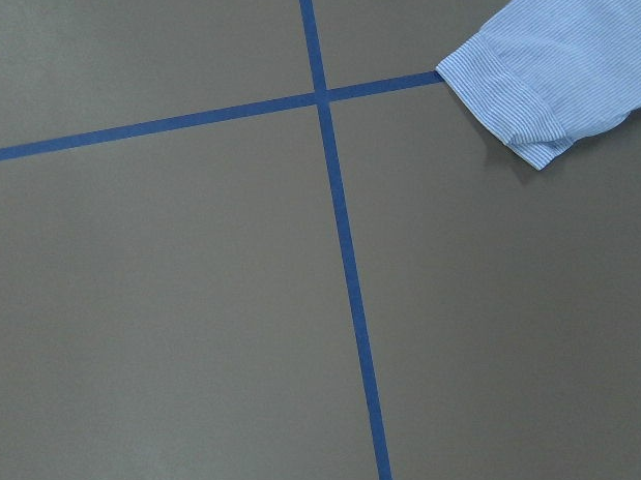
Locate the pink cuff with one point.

not in view

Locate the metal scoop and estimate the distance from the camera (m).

no metal scoop visible

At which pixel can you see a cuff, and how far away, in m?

<530, 92>, 0.372 m

